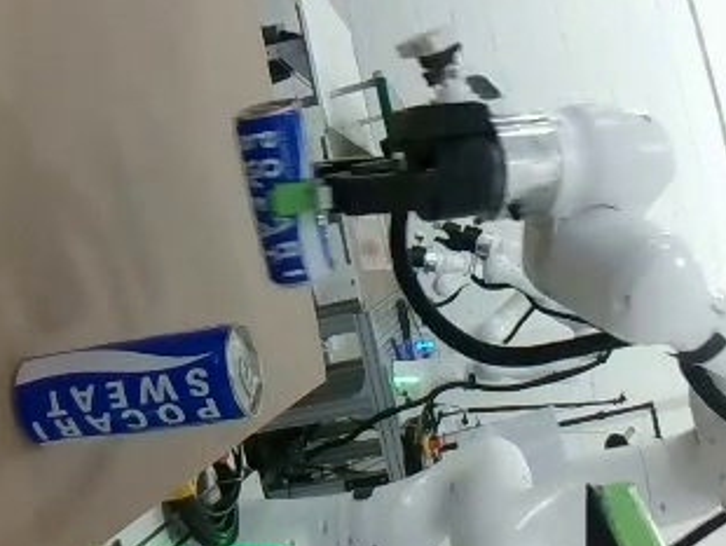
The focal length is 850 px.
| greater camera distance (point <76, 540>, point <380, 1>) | Point <380, 1>. |
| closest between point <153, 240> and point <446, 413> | Point <153, 240>. |
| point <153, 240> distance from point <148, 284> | 0.05 m. |
